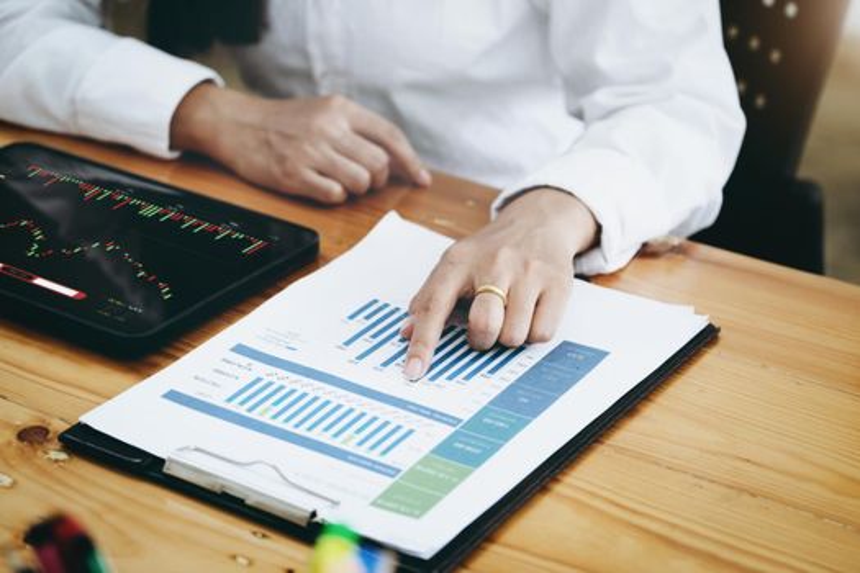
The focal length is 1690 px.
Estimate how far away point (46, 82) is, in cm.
131.2
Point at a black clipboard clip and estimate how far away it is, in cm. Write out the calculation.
Position in the image: (239, 490)
Edges: (166, 457), (336, 506)
Span in pixels = sqrt((336 - 166)^2 + (506 - 457)^2) = 177 px
Actual span: about 9.0 cm
Distance from the camera = focal length * actual span / span in pixels = 1690 * 9.0 / 177 = 85.9 cm
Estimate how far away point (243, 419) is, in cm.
90.4
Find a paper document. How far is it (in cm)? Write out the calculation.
Position in the image: (367, 410)
Edges: (82, 419), (706, 321)
Span in pixels = sqrt((706 - 82)^2 + (419 - 321)^2) = 632 px
Actual span: about 34.9 cm
Distance from the camera = focal length * actual span / span in pixels = 1690 * 34.9 / 632 = 93.3 cm
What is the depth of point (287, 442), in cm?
88.7
